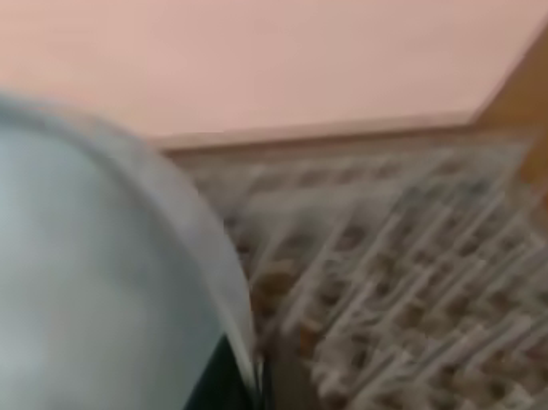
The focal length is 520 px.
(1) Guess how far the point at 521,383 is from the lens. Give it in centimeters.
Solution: 45.0
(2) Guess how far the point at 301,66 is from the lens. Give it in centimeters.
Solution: 49.8
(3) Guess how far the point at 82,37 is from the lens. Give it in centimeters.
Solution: 38.0
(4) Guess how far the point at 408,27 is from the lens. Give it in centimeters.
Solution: 51.8
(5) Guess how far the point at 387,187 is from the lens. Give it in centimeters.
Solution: 48.9
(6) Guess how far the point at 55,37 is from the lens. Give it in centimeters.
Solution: 37.1
